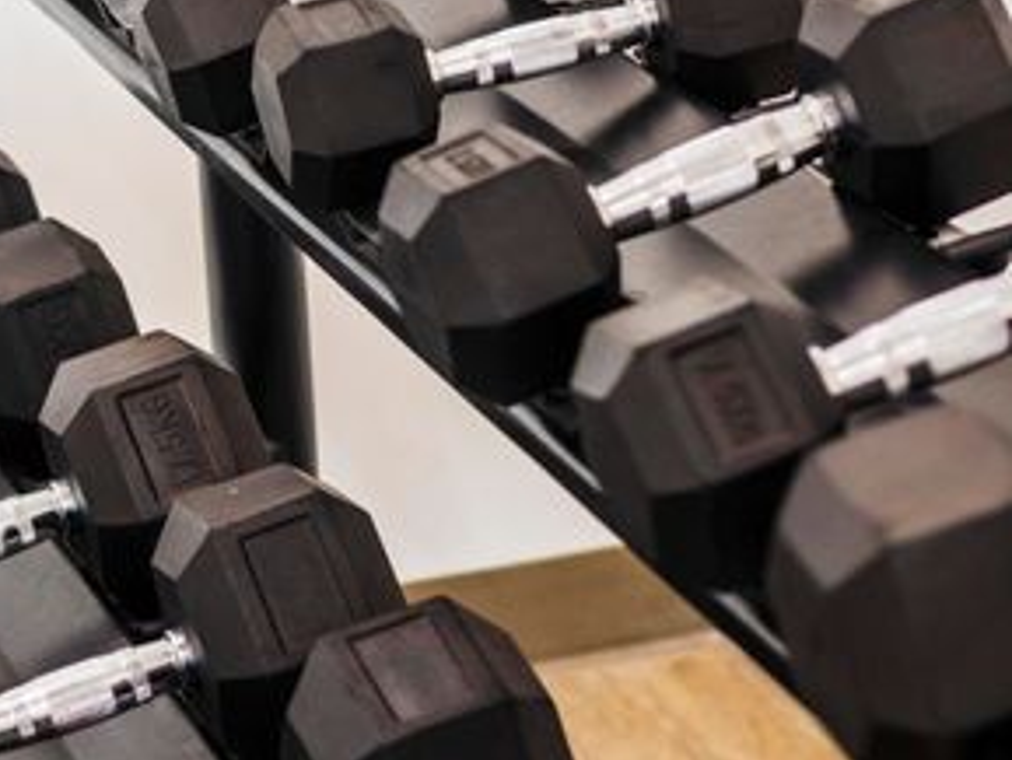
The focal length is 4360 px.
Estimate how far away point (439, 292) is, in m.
1.739
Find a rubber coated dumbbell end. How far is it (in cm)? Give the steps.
Location: (498, 260)
Edges: (456, 138), (541, 390)
Size in pixels = sqrt((541 - 456)^2 + (390 - 138)^2) = 266 px
Actual size ≈ 10.5 cm
Depth = focal length * actual size / size in pixels = 4360 * 10.5 / 266 = 172.1 cm
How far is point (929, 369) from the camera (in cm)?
160.8
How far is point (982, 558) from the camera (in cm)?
145.6
